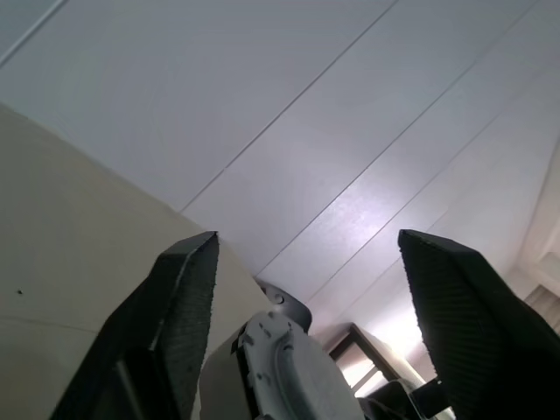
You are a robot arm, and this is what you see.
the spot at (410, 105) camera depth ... 36.5 inches
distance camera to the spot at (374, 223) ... 45.3 inches
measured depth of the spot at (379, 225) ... 46.0 inches
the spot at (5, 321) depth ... 8.0 inches
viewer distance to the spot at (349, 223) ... 42.6 inches
